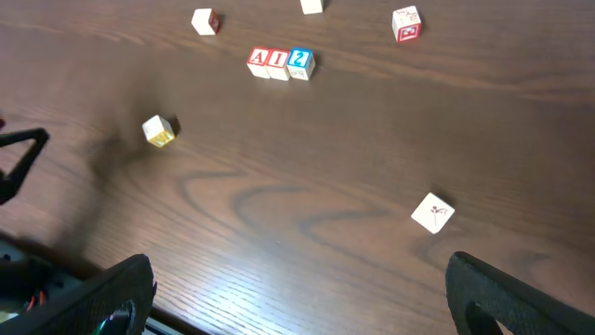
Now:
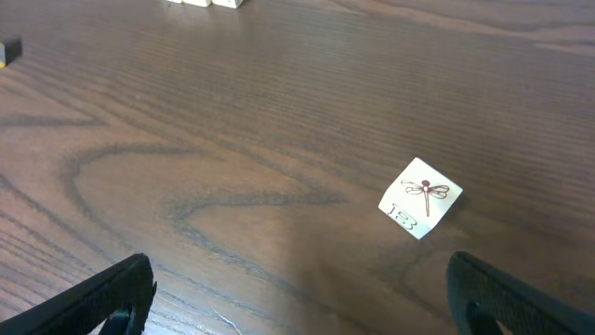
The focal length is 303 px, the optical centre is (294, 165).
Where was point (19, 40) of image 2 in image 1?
[175, 117]
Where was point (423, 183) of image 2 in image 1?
[433, 207]
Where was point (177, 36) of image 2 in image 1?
[273, 106]
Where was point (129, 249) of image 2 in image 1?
[279, 245]
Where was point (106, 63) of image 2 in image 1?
[234, 131]
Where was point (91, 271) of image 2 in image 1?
[263, 258]
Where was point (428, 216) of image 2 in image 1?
[435, 225]
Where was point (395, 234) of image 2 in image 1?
[420, 231]
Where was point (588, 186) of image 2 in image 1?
[535, 197]
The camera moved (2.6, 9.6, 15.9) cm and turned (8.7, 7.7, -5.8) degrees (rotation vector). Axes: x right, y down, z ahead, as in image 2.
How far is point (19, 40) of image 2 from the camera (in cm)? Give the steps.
Match in image 1: (175, 117)
Lens distortion: small
Without the rotation = (175, 117) rotated by (-8.7, -7.7, 5.8) degrees = (131, 147)
Parallax in x = 131 - 19 = 112 px
Pixels from centre = 131 - 294 = -163 px
Depth = (focal length * move right - pixels from centre * move ahead) / parallax = (303 * 2.6 - (-163) * 15.9) / 112 = (787.8 - (-2591.7)) / 112 = 3379.5 / 112 = 30.2 cm
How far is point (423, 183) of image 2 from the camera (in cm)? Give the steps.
Match in image 1: (433, 207)
Lens distortion: small
Without the rotation = (433, 207) rotated by (-8.7, -7.7, 5.8) degrees = (383, 264)
Parallax in y = 264 - 183 = 81 px
Pixels from centre = 264 - 165 = 99 px
Depth = (focal length * move down - pixels from centre * move ahead) / parallax = (303 * 9.6 - 99 * 15.9) / 81 = (2908.8 - 1574.1) / 81 = 1334.7 / 81 = 16.5 cm
